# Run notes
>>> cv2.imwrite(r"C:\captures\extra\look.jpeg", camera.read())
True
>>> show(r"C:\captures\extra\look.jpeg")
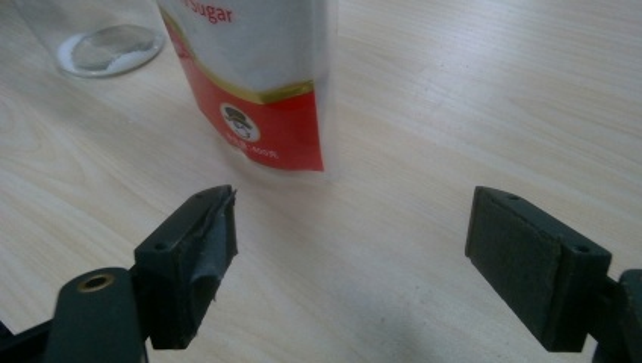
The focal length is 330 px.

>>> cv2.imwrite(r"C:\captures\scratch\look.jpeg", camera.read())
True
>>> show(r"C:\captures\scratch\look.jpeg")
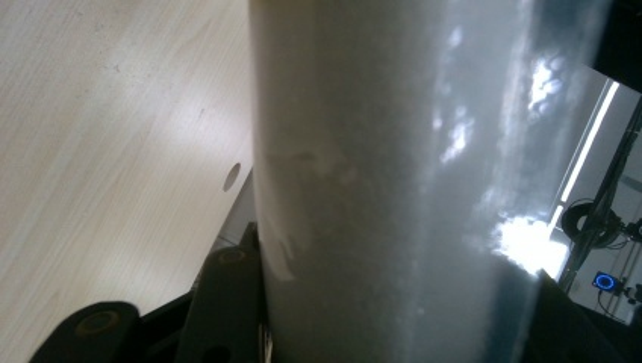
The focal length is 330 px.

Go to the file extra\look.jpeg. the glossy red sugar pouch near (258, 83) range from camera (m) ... 0.122
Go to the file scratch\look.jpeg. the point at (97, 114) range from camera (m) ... 0.193
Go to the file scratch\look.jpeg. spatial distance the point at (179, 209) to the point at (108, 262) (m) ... 0.100
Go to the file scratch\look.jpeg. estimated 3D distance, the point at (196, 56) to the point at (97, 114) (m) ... 0.098
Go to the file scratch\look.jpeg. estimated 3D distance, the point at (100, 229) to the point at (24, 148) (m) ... 0.106
